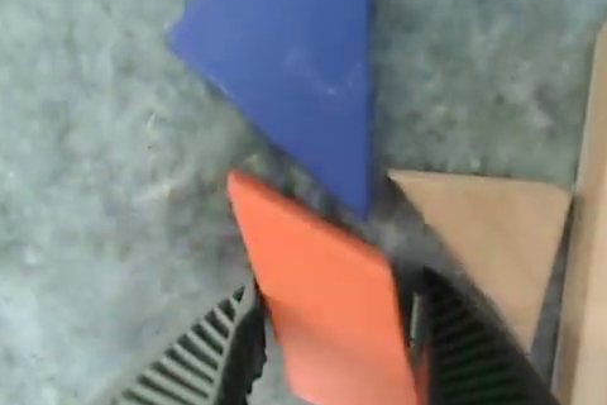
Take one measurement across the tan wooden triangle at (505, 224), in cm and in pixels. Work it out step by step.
Physical size ≈ 2.3 cm
Endpoints: (459, 261), (555, 185)
Apparent size = √((555 − 459)² + (261 − 185)²) = 122 px
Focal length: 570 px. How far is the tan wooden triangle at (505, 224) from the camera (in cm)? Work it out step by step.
Distance = focal length × physical size ÷ apparent size = 570 × 2.3 ÷ 122 = 10.7 cm
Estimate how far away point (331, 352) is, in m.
0.110
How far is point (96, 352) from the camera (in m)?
0.118
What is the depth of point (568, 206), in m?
0.117
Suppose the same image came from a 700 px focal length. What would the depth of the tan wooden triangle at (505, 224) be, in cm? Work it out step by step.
Distance = focal length × physical size ÷ apparent size = 700 × 2.3 ÷ 122 = 13.2 cm
